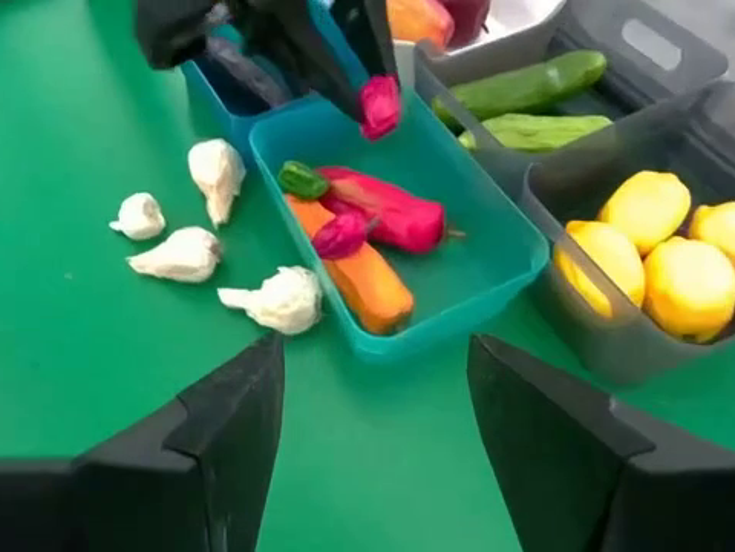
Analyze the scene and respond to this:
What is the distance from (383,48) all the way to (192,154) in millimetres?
174

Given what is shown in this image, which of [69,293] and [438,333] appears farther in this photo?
[69,293]

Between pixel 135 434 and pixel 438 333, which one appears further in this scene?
pixel 438 333

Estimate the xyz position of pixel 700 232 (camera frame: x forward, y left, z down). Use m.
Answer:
(0.342, -0.218, -0.029)

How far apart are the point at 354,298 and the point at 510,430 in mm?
226

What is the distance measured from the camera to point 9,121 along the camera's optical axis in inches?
17.10

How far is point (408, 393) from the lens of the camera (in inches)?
12.33

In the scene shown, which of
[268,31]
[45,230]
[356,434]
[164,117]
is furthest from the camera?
[164,117]

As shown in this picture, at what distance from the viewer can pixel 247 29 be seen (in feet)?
0.865

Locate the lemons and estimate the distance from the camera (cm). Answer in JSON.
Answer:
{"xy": [679, 252], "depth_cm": 31.8}

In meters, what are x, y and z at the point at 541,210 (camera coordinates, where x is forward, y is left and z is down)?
(0.294, -0.100, -0.037)

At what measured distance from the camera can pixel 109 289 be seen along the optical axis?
0.344 m

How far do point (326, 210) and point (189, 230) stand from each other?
0.097m

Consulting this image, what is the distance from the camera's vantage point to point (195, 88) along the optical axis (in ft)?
1.521

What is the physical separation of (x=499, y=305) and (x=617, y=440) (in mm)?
258

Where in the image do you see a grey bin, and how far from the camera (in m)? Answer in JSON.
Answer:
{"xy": [610, 353], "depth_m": 0.301}

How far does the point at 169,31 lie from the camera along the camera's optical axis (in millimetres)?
235

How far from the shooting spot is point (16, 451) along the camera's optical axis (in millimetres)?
282

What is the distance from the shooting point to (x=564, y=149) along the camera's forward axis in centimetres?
31.4
